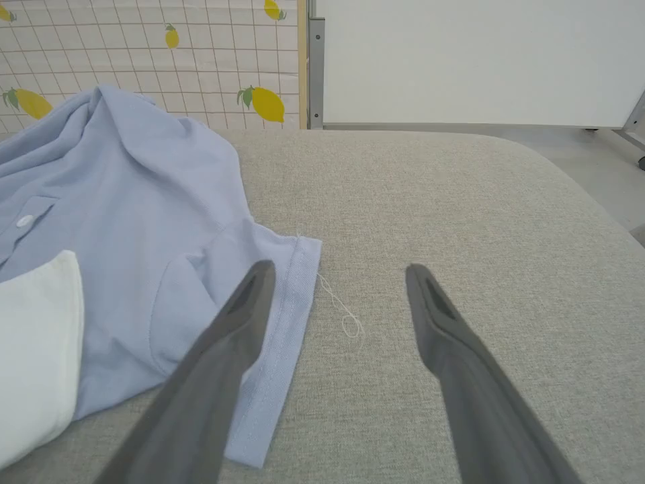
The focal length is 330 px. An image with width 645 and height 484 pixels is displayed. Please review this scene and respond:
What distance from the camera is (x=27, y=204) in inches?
10.45

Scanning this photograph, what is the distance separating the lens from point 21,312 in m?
0.179

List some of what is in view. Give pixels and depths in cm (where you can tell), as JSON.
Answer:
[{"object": "loose white thread", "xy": [348, 314]}, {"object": "lemon-patterned wall", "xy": [99, 60], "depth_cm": 76.2}, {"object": "wheeled whiteboard", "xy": [488, 60], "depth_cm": 99.4}]

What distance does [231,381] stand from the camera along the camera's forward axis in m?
0.072

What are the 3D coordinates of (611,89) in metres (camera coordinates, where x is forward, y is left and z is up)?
(1.076, -0.988, 0.523)

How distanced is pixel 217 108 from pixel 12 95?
0.504m

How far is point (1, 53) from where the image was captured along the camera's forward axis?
732 millimetres

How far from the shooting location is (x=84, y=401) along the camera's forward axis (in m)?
0.166

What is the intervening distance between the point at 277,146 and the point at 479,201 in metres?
0.221

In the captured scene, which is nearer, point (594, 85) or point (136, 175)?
point (136, 175)

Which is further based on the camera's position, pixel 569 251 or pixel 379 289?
pixel 569 251

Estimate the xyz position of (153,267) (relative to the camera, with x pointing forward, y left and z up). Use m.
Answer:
(0.211, 0.107, -0.016)

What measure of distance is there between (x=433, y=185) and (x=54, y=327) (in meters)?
0.310

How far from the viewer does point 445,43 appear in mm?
955

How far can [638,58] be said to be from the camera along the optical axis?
3.299 feet

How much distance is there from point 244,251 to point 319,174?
0.132 metres

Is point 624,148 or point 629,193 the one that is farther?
point 624,148

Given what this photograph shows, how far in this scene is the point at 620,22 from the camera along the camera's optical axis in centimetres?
93.1
